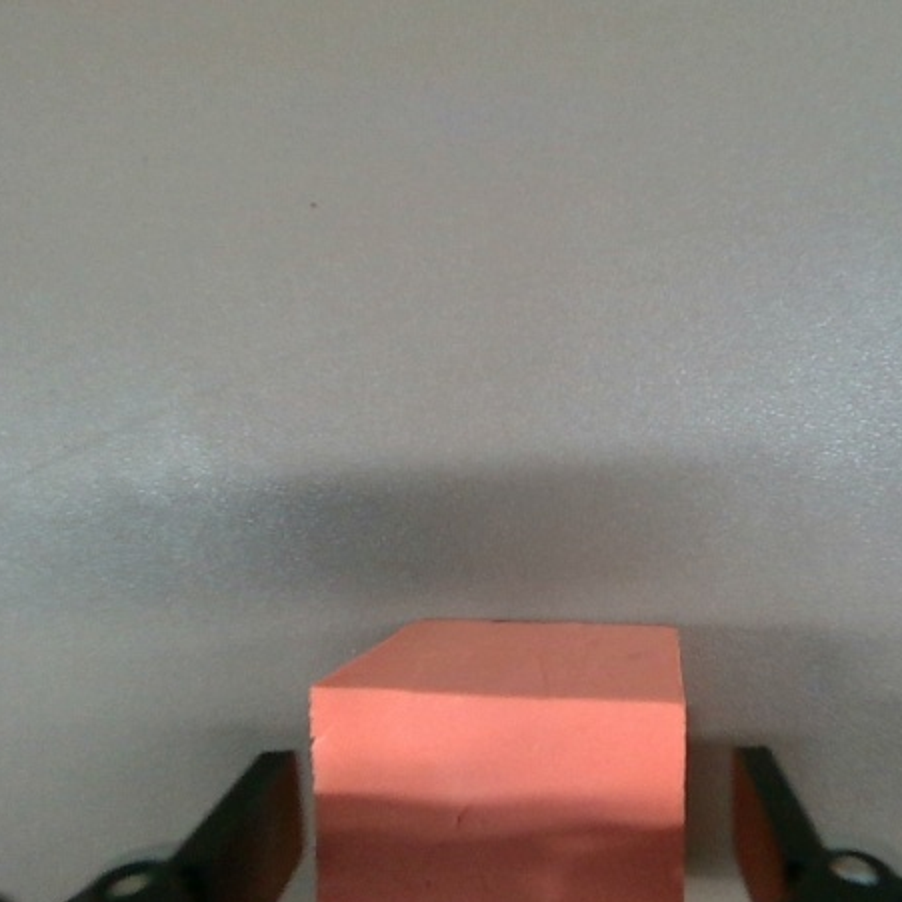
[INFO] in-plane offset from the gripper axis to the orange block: 0.001 m to the left and 0.020 m up.
